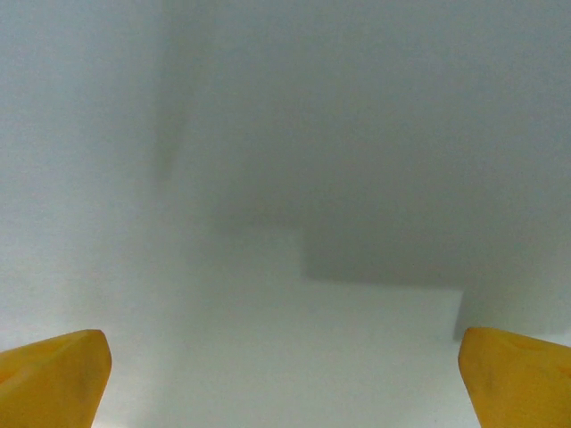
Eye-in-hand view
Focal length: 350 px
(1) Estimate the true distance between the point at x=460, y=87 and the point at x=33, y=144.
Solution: 10.1 cm
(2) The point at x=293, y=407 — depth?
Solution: 11.5 cm
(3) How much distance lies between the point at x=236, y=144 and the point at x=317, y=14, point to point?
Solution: 3.2 cm
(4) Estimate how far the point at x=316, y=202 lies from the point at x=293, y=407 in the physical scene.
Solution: 7.2 cm
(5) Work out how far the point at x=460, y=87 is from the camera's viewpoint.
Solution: 7.5 cm
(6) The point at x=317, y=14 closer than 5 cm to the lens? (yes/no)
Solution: no
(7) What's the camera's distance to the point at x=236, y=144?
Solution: 8.3 cm
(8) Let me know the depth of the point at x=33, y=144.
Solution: 8.6 cm
